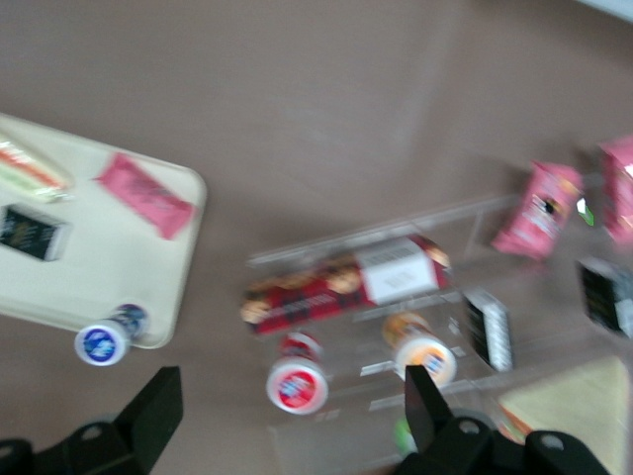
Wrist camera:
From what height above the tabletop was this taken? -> 52.9 cm
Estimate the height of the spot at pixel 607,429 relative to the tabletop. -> 21.6 cm
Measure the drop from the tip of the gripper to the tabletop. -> 38.5 cm
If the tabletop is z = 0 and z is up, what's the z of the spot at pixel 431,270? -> 11.2 cm
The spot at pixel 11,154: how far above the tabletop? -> 2.6 cm
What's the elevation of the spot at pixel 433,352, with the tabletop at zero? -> 17.0 cm
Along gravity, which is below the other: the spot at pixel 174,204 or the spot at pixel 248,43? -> the spot at pixel 248,43
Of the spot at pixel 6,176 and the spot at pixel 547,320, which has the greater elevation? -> the spot at pixel 6,176
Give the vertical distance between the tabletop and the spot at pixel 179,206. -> 2.1 cm
